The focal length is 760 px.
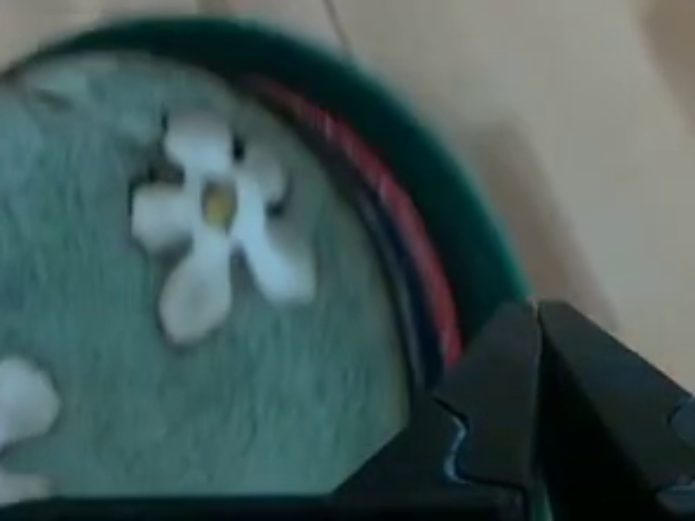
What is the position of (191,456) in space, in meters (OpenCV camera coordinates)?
(-0.043, 0.055, 0.233)

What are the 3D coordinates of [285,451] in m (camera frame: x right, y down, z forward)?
(-0.016, 0.052, 0.220)

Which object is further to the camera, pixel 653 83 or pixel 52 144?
pixel 52 144

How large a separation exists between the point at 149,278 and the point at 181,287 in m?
0.012

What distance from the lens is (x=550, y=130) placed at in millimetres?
223

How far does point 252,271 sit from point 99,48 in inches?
3.27

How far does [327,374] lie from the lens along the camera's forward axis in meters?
0.214

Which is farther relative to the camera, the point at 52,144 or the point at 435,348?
the point at 52,144

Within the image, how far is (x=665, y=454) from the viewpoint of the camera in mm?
62

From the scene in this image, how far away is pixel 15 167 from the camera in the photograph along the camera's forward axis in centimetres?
25.5

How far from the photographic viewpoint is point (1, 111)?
0.832 ft

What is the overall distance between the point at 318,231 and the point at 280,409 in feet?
0.167

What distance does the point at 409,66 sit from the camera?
0.244 m

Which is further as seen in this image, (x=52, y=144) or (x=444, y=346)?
(x=52, y=144)

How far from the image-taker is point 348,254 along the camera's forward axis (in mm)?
209

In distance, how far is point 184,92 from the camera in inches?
8.99

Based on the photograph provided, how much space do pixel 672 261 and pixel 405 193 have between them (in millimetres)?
78

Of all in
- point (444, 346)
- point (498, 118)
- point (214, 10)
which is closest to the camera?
point (444, 346)

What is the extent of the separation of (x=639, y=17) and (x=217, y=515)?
215 millimetres

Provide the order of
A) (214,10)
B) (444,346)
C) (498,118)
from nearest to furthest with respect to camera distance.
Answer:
(444,346), (498,118), (214,10)

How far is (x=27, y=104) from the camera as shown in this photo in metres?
0.250

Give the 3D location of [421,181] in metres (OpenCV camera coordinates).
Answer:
(0.020, -0.021, 0.205)
